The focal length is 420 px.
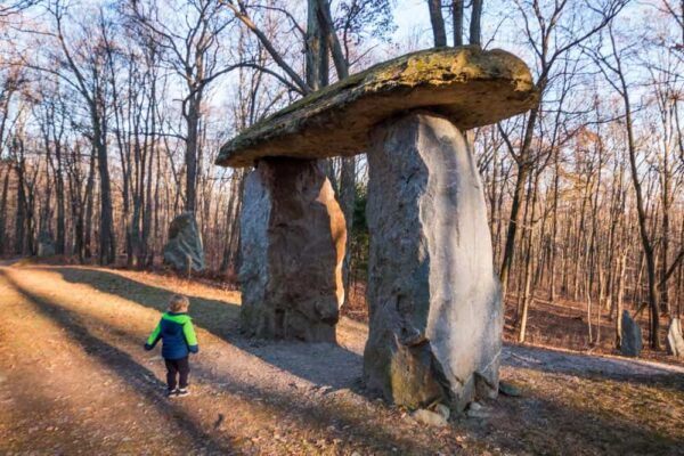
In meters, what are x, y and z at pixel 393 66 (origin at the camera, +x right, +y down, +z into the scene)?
(0.48, -1.48, 3.86)

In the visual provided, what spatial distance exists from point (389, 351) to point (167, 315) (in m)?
2.39

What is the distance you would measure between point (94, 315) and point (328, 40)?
7710 mm

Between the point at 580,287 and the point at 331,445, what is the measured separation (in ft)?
91.9

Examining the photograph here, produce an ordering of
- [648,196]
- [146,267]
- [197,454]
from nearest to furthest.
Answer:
[197,454] → [146,267] → [648,196]

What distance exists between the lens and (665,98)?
14820mm

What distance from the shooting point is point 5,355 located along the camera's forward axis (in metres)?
5.64

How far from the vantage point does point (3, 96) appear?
52.9 feet

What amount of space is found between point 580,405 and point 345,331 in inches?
172

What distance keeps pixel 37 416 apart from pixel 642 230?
47.7 ft

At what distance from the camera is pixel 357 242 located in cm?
1393

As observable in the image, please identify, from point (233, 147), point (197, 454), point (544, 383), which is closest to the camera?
point (197, 454)

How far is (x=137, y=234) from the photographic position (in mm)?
16531

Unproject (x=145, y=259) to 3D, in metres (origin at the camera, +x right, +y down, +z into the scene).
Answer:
(-8.35, 1.33, 17.83)

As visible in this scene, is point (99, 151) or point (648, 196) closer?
point (99, 151)

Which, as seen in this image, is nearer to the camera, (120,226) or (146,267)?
(146,267)

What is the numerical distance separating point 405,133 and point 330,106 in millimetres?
847

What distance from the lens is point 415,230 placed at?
13.8 feet

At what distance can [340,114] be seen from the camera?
453 cm

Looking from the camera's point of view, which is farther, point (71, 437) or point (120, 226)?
point (120, 226)

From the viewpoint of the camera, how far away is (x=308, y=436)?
3.60 meters

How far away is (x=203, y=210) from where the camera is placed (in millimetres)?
33375

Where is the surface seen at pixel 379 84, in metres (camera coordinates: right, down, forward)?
(0.34, -1.32, 3.87)
